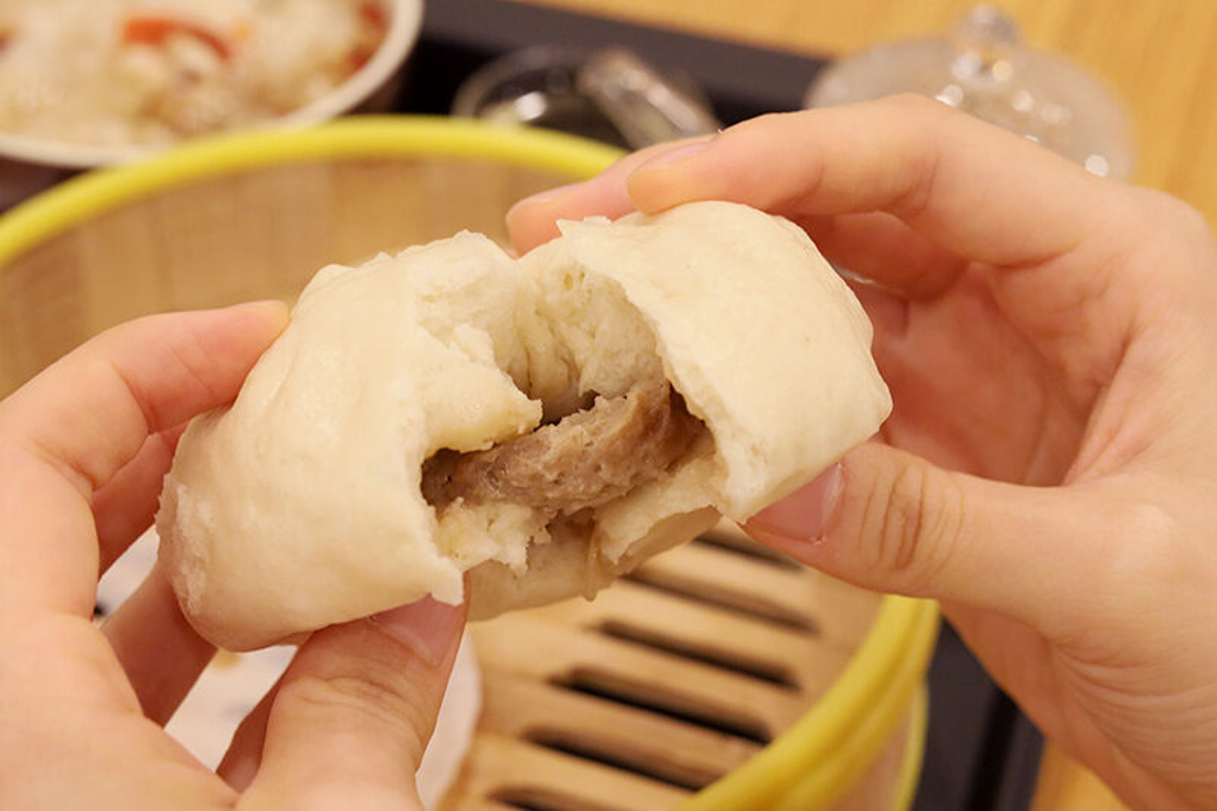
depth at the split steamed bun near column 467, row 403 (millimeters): 226
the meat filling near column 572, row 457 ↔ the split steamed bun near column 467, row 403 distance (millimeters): 17
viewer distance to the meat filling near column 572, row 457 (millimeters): 232
